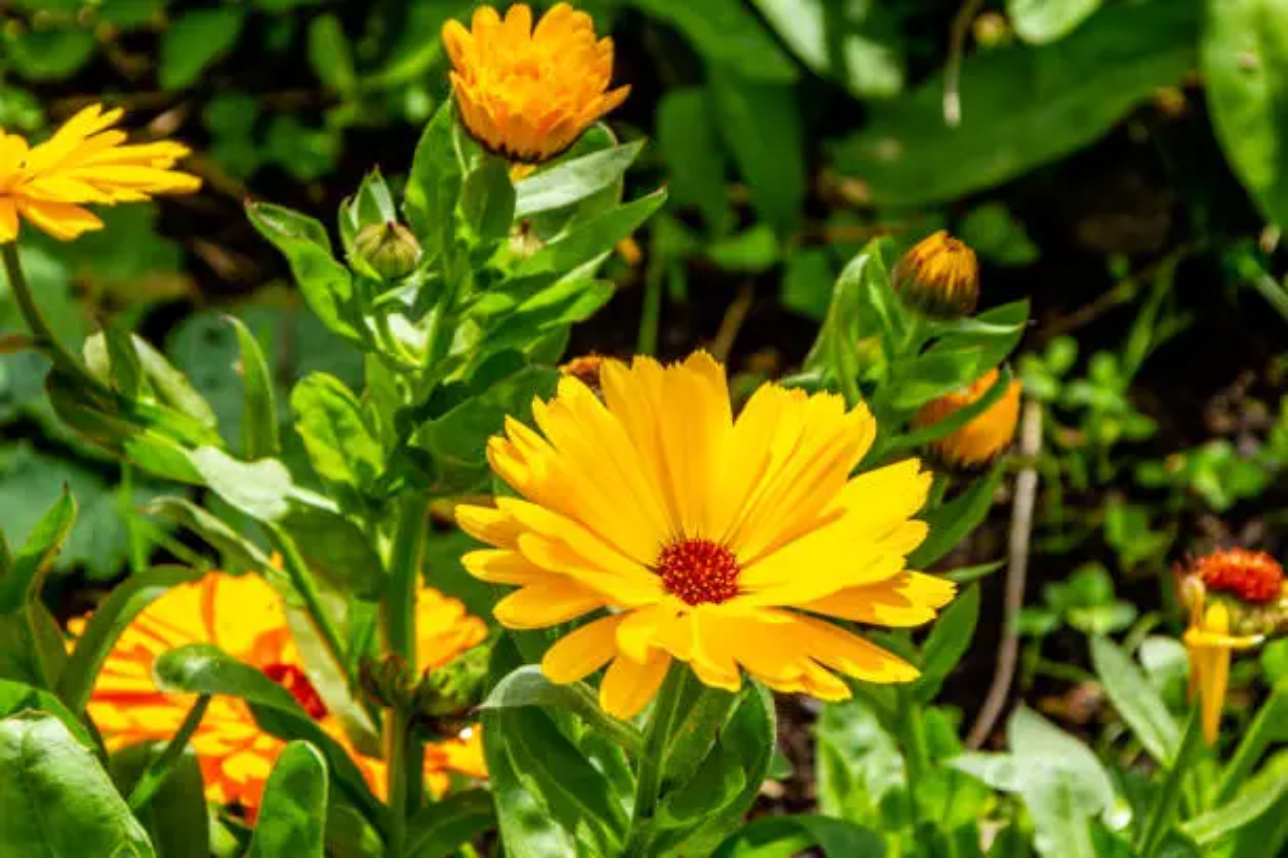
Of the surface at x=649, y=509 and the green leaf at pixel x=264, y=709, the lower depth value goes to the surface at x=649, y=509.
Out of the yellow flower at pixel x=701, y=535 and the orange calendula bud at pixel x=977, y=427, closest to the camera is the yellow flower.
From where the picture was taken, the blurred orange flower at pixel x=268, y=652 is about 0.441 m away.
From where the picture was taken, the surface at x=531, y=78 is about 0.357 m away.
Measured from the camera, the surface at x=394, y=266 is 0.370 m away.
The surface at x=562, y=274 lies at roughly 0.384 m from the camera.
